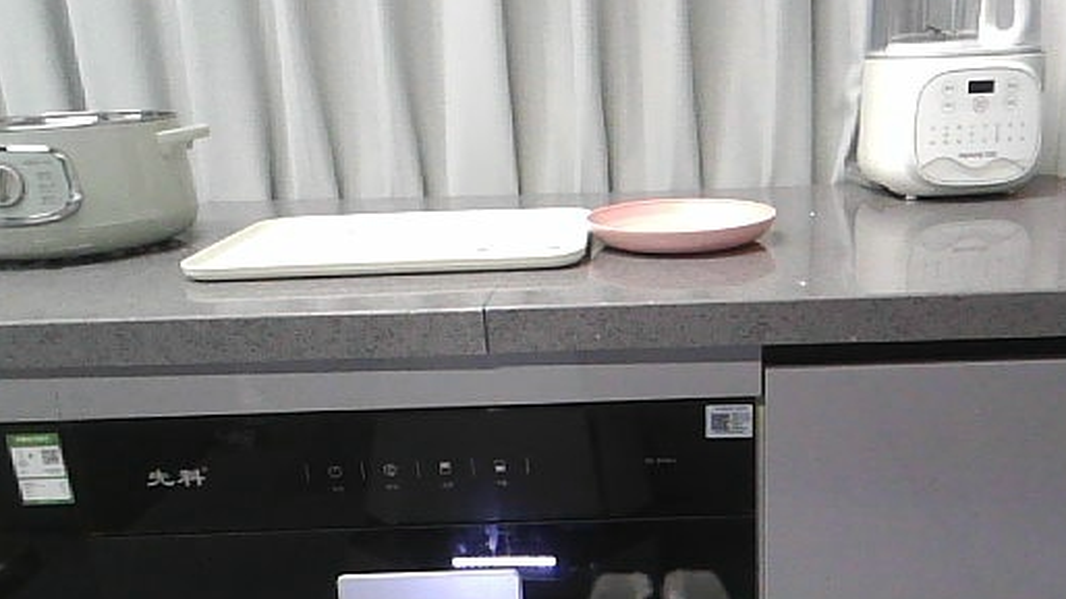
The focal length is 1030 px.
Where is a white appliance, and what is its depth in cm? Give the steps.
Position in the image: (952, 71)
Opposite edges: (865, 62), (1042, 62)
Apparent size = 1042 - 865 = 177 px
Actual size ≈ 20.3 cm
Depth = focal length · actual size / apparent size = 1030 · 20.3 / 177 = 118.1 cm
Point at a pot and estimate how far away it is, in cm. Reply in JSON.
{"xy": [90, 181], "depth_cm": 102.5}
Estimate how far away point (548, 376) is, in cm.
86.5
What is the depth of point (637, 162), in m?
1.451
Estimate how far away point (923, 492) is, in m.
0.896
